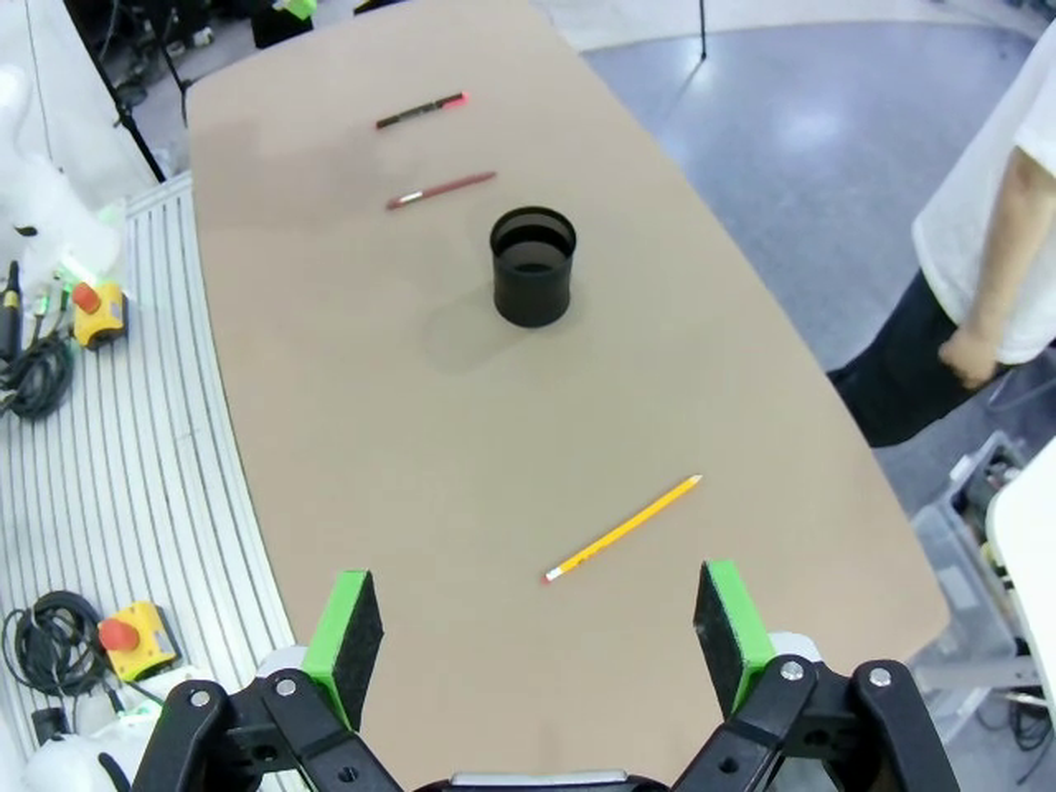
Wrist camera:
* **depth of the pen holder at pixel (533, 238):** 60.0 cm
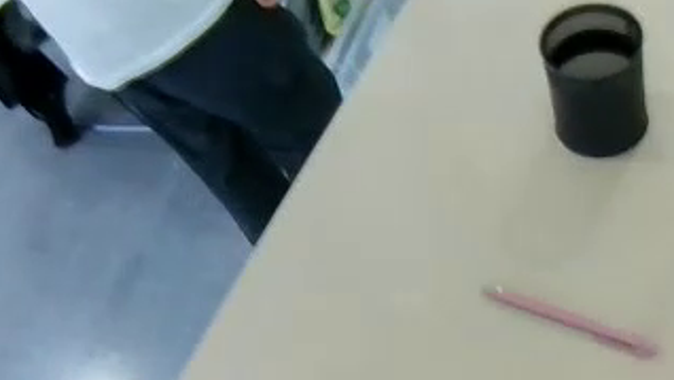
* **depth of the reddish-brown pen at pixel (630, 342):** 53.2 cm
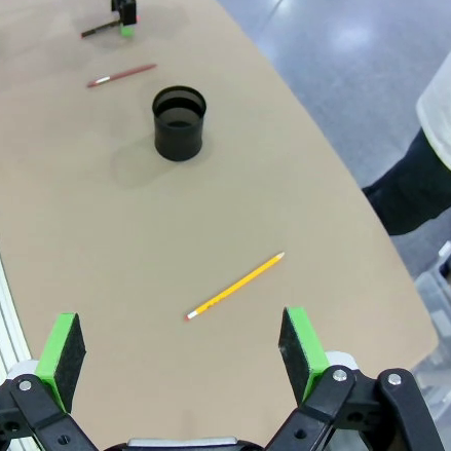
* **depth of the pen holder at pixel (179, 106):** 60.0 cm
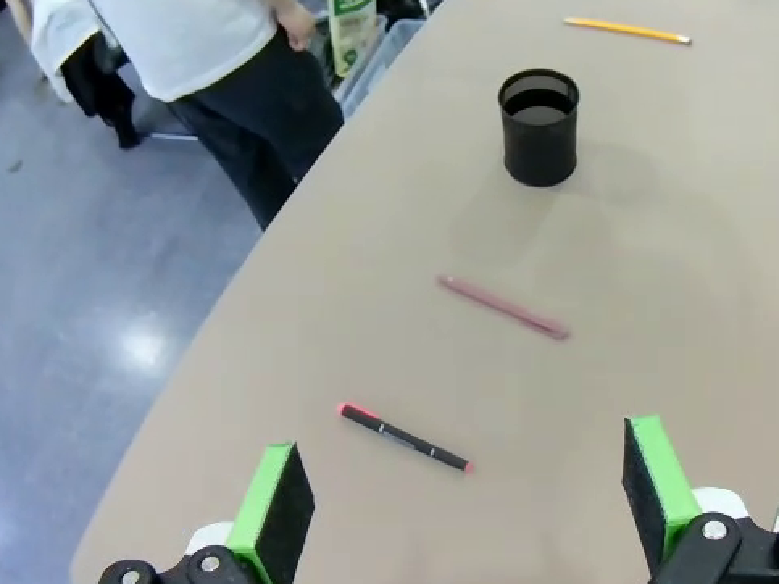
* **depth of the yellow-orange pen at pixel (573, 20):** 76.1 cm
